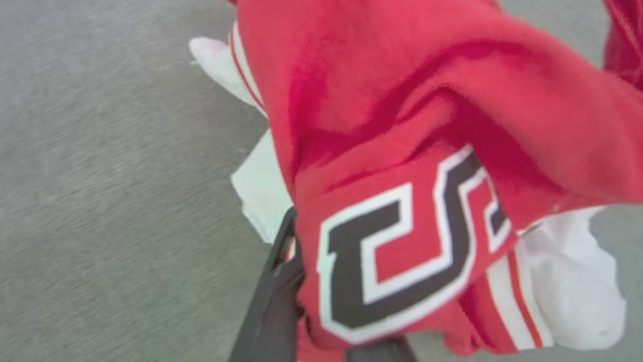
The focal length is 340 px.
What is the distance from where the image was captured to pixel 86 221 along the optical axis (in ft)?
0.59

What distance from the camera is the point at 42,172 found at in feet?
0.59

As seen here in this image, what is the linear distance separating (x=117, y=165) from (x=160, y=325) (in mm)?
88

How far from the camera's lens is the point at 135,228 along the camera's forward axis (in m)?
0.18

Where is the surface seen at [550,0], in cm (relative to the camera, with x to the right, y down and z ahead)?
(17.9, -14.1, 25.6)

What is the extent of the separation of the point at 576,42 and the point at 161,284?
326 mm

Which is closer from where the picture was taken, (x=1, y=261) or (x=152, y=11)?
(x=1, y=261)

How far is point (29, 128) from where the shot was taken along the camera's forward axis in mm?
185

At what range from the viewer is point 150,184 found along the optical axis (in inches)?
7.33

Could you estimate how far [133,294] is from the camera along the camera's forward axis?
17.5 cm

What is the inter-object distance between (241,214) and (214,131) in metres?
0.05

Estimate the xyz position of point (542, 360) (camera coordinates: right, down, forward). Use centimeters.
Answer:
(13.5, 11.1, 21.3)

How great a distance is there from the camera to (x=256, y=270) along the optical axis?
186 millimetres

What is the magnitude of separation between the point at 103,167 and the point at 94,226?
32 mm

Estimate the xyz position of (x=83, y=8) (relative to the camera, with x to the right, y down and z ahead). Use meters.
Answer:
(-0.151, -0.109, 0.205)

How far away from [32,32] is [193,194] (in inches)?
5.76

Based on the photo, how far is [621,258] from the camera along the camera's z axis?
0.765 ft

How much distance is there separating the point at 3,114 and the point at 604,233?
38.4cm

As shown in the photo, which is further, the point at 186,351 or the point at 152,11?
the point at 152,11

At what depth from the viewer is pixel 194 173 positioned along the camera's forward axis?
190 mm
